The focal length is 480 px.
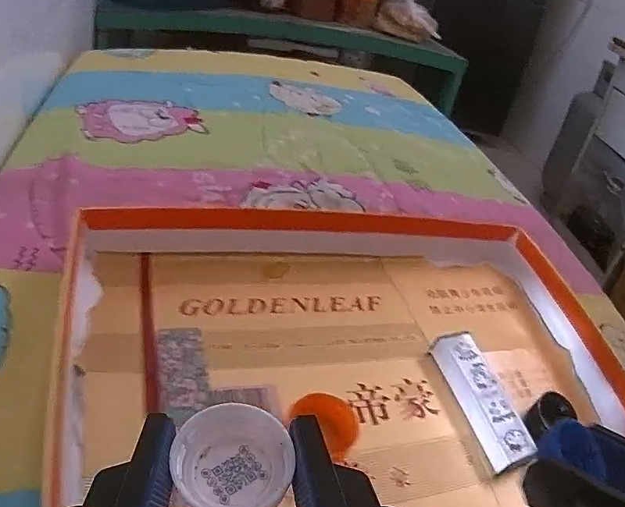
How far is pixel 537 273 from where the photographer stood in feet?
1.05

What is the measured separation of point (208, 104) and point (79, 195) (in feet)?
0.70

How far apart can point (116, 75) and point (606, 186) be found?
58.84 inches

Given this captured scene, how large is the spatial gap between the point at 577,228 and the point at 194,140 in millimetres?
1463

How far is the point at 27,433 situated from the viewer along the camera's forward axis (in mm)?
162

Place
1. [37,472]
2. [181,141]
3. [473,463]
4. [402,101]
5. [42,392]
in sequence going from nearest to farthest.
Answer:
[37,472], [42,392], [473,463], [181,141], [402,101]

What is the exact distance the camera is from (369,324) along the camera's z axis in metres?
0.26

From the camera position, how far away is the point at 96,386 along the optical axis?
0.19 meters

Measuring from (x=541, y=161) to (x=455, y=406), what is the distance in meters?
2.24

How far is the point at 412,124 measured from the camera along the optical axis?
56.4 cm

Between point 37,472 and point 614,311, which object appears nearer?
point 37,472

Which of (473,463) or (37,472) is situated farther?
(473,463)

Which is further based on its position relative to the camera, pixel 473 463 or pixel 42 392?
pixel 473 463

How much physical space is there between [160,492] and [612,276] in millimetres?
1503

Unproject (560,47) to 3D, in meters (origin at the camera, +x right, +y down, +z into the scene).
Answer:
(1.224, -1.004, 1.963)

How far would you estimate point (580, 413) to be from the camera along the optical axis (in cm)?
24.9

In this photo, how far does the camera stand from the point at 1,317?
203 millimetres

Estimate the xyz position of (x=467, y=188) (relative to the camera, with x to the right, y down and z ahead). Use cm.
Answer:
(15.2, -6.5, 45.4)

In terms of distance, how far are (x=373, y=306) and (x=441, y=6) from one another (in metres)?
1.94

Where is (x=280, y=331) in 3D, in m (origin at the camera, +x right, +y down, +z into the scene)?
(-0.016, 0.039, 0.239)

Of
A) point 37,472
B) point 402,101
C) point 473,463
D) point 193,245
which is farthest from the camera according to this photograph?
point 402,101

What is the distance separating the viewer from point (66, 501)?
134mm

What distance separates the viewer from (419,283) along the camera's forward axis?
304mm
